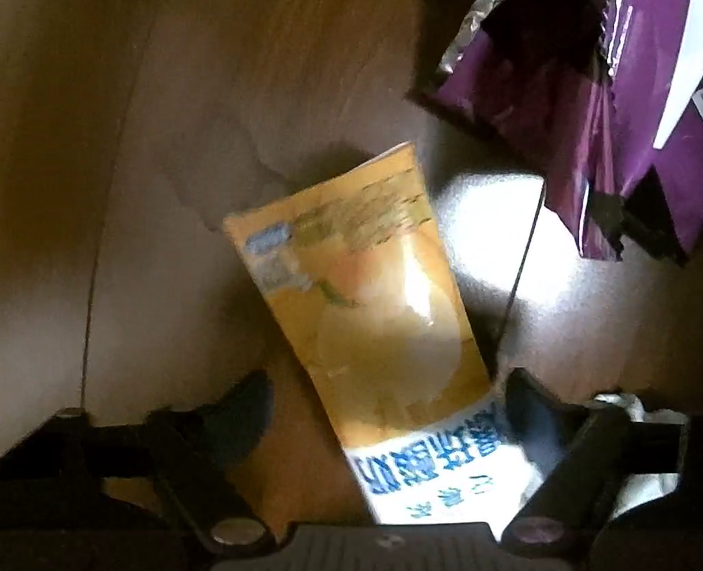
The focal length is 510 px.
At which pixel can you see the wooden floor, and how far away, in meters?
(53, 143), 0.136 meters

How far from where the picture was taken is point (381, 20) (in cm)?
12.9

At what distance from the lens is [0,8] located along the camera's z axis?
0.124 m

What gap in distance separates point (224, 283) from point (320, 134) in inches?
1.98

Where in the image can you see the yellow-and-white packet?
[388, 322]

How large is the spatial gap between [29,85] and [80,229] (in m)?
0.051

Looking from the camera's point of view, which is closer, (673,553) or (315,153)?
(673,553)

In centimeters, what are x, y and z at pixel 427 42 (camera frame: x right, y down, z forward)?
(2.0, -6.8, 13.1)

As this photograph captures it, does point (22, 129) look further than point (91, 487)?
Yes

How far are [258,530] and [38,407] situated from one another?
0.135m

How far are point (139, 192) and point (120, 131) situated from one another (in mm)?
20

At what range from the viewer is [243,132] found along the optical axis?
13.5cm

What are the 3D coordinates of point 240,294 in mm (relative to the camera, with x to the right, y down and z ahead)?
(-32, 3, 147)

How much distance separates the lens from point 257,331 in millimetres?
150

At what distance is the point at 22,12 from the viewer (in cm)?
12.5

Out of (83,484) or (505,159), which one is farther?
(505,159)

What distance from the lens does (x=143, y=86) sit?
13.1 cm

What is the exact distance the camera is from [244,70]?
131 mm

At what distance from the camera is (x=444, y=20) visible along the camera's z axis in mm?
129
